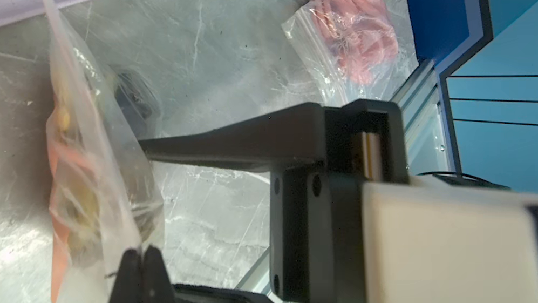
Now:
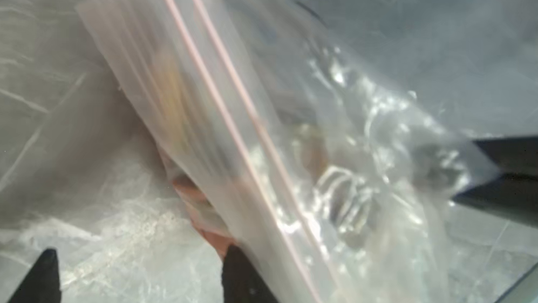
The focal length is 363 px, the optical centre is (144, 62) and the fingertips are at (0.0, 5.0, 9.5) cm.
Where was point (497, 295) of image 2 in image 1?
[241, 276]
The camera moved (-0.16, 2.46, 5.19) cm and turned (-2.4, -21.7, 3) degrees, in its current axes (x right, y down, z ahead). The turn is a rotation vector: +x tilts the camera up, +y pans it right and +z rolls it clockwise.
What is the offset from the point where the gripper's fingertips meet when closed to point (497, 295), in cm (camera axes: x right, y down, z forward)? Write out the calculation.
Match in image 1: (241, 276)
Lens distortion: small
Without the rotation = (241, 276) rotated by (2.4, 21.7, -3) degrees = (423, 287)
Disparity in x = 423 − 497 = -74 px
Pixels from centre = 423 − 144 = 279 px
Depth = (focal length × move right − pixels from centre × move ahead) ÷ disparity = (363 × (-0.16) − 279 × 5.19) ÷ (-74) = (-58.08 − 1448.01) ÷ (-74) = -1506.09 ÷ (-74) = 20.4 cm
Right of the camera ≈ 19.9 cm
Down from the camera ≈ 12.3 cm
Offset = (right, down, depth) − fingertips = (19.9, 12.3, 20.4) − (0.0, 5.0, 9.5) = (19.9, 7.3, 10.9) cm
Would the fingertips close on that exact spot? no
